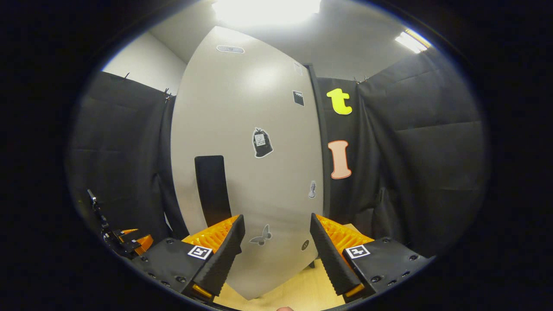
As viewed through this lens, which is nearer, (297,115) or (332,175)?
(297,115)

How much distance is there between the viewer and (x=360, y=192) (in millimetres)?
783

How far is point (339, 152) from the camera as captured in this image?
83.9 centimetres

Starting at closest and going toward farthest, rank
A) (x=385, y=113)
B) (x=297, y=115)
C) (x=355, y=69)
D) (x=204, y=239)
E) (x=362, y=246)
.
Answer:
(x=362, y=246), (x=204, y=239), (x=297, y=115), (x=385, y=113), (x=355, y=69)

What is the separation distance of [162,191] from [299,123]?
1116 millimetres

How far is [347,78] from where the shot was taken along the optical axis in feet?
2.89

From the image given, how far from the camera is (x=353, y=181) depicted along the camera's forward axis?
2.674 feet

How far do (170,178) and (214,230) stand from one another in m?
0.98

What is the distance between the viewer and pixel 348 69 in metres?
0.86

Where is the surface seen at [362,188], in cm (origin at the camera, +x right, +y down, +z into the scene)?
(57.1, 22.4, 78.0)

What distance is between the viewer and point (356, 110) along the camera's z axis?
0.85m

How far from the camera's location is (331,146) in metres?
0.85

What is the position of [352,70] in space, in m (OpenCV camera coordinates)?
(0.671, -0.890, 0.856)

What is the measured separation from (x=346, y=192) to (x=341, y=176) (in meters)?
0.14

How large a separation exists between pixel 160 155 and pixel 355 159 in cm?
139.6

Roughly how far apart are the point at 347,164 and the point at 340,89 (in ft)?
2.17

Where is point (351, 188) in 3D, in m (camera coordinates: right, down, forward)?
(0.497, 0.225, 0.814)

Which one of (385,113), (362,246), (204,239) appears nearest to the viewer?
(362,246)

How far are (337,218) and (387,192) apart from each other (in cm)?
40.2

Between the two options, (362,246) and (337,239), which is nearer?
(362,246)

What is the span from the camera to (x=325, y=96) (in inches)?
34.71

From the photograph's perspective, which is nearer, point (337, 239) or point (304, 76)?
point (337, 239)

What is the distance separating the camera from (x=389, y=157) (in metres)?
0.64
